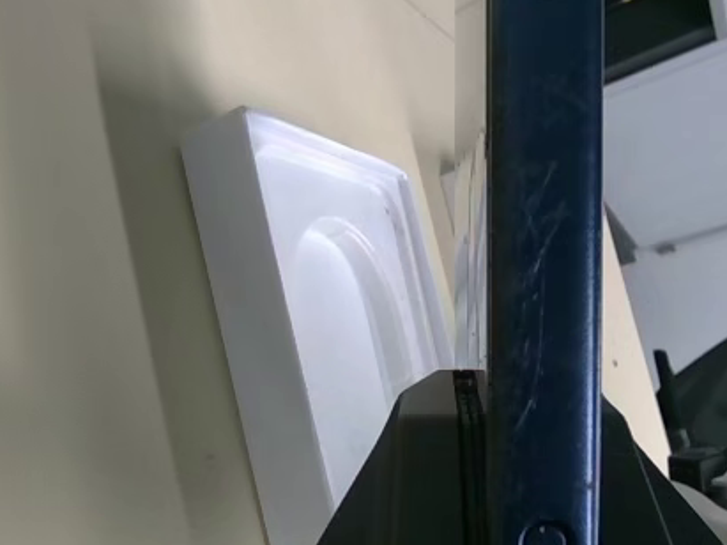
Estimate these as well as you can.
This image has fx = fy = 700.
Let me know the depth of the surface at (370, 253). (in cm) 25.7
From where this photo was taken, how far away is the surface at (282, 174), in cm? 22.1
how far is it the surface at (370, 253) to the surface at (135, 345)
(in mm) 111
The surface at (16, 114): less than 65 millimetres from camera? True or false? false
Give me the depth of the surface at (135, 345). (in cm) 16.3
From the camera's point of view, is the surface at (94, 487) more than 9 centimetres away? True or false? true
